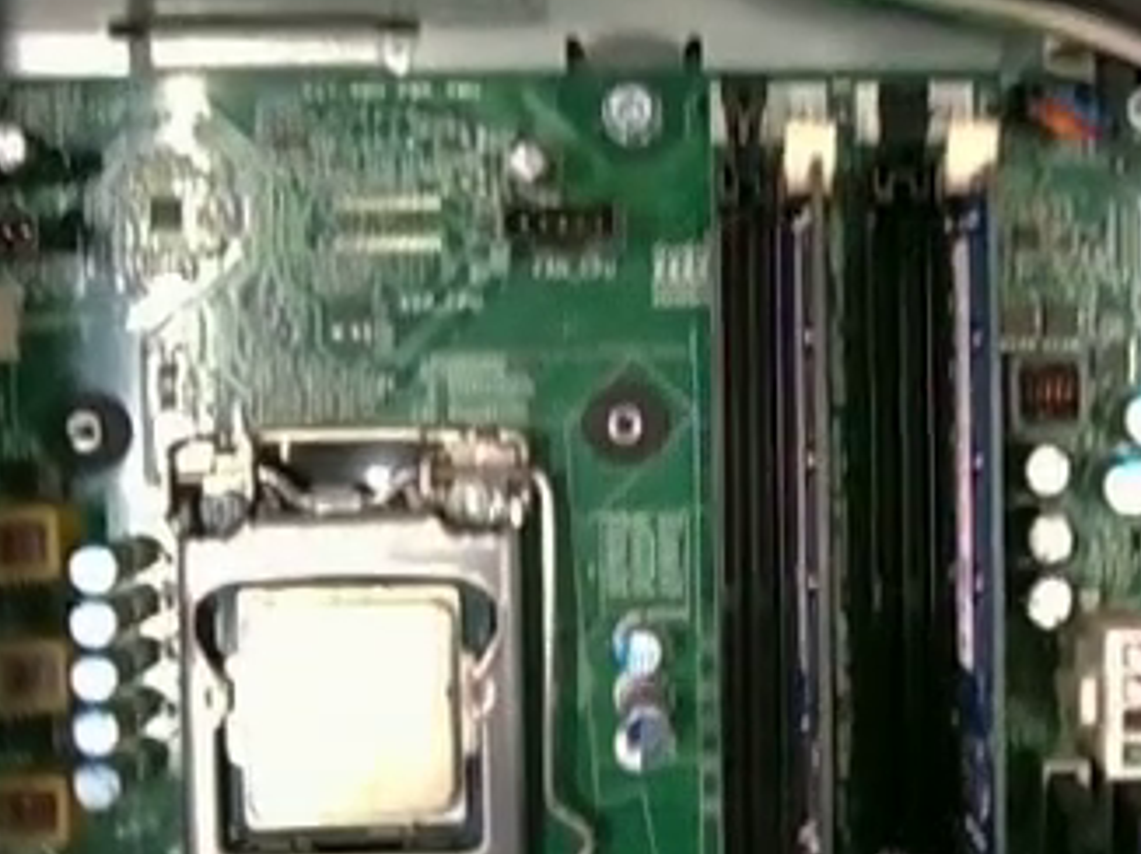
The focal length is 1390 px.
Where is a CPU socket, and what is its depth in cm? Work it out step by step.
Position in the image: (351, 568)
Edges: (183, 675), (523, 675)
Size in pixels = 523 − 183 = 340 px
Actual size ≈ 4.6 cm
Distance from the camera = focal length × actual size ÷ size in pixels = 1390 × 4.6 ÷ 340 = 18.8 cm
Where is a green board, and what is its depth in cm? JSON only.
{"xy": [271, 253], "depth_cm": 19.3}
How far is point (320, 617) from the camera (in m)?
0.188
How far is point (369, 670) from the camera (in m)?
0.188
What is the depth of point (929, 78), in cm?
19.9
